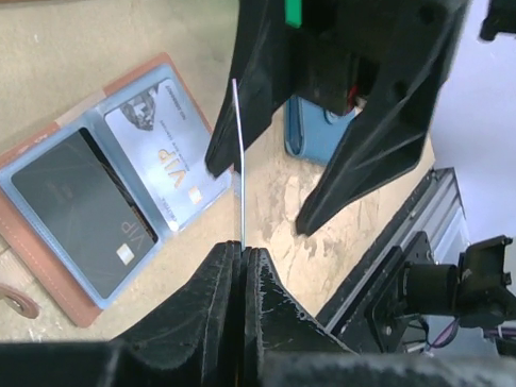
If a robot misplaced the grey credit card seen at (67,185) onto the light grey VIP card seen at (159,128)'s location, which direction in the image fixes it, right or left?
left
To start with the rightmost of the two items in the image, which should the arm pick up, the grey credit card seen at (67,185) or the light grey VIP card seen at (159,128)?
the light grey VIP card
